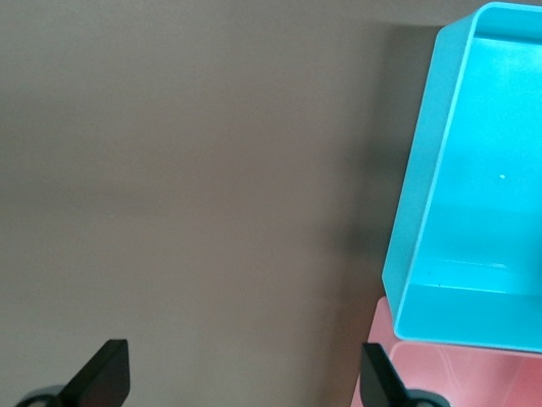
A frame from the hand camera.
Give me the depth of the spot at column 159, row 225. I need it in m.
0.482 m.

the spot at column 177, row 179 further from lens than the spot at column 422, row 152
Yes.

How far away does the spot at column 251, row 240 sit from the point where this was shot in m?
0.486 m.

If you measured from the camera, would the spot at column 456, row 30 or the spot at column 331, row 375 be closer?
The spot at column 456, row 30.

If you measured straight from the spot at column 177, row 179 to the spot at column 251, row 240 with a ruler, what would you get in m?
0.115 m.

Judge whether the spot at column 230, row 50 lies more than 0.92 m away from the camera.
No.

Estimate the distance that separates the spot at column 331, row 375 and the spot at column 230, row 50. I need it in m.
0.448 m.

